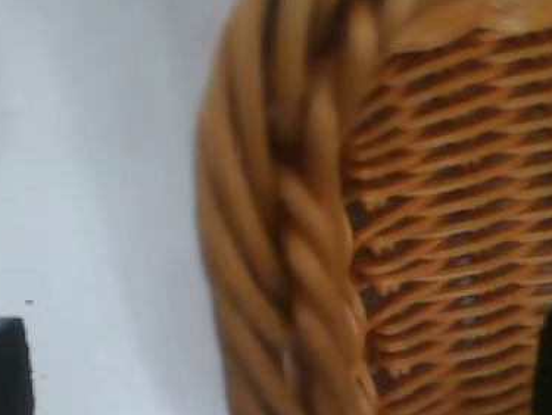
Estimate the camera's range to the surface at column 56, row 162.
That's 16.1 cm.
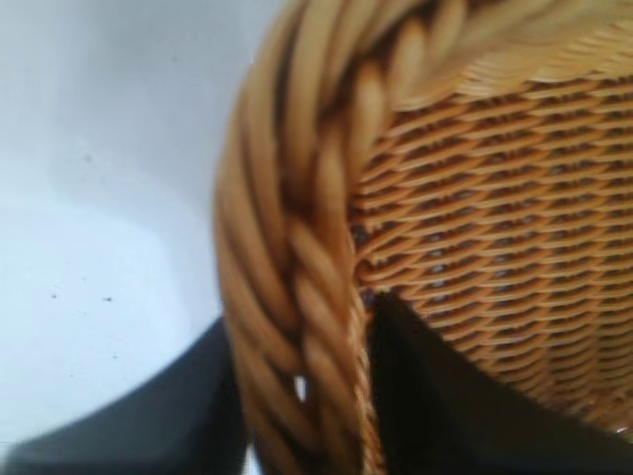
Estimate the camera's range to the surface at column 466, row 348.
That's 16.4 cm.
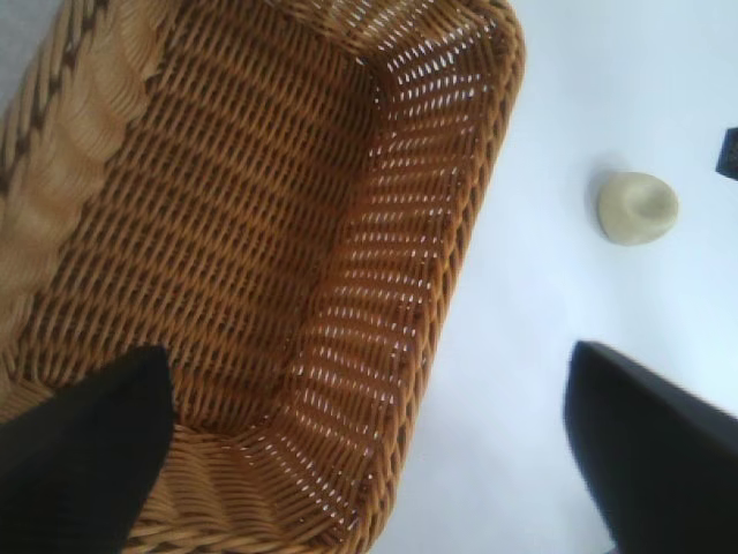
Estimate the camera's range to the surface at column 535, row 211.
That's 43.4 cm.
